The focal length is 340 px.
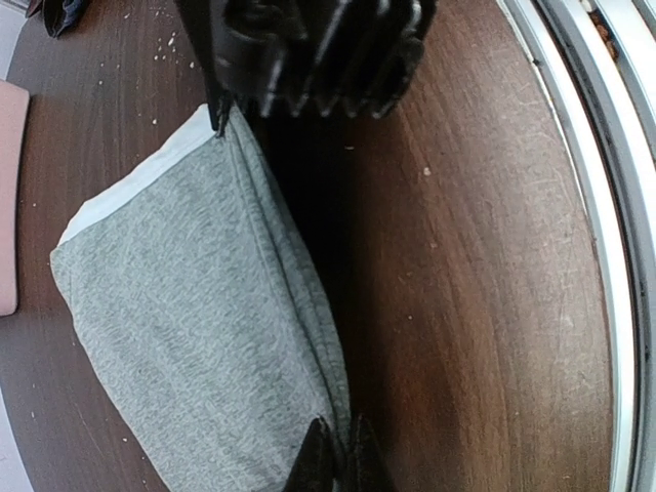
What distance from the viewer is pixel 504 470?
11.0 centimetres

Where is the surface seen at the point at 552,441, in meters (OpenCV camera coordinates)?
(0.085, 0.073, 0.104)

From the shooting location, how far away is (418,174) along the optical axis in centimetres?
12.7

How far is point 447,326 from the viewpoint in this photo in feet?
0.401

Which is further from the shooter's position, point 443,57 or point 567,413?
point 443,57

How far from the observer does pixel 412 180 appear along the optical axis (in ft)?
0.419

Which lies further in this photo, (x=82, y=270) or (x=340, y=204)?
(x=82, y=270)

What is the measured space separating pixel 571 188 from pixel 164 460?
243 mm

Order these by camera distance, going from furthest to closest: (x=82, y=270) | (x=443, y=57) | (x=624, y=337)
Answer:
1. (x=82, y=270)
2. (x=443, y=57)
3. (x=624, y=337)

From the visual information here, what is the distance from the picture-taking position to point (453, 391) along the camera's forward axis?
0.394 ft

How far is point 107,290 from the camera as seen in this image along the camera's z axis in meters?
0.178

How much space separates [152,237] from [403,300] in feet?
0.435

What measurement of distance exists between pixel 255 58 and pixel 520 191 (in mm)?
107

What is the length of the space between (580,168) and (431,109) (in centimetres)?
6.3

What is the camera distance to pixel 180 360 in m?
0.154

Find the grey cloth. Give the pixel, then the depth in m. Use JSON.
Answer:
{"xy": [195, 318], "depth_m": 0.153}

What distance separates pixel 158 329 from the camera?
0.527 feet

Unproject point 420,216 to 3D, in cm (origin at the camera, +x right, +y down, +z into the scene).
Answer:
(3.1, -1.5, 12.7)
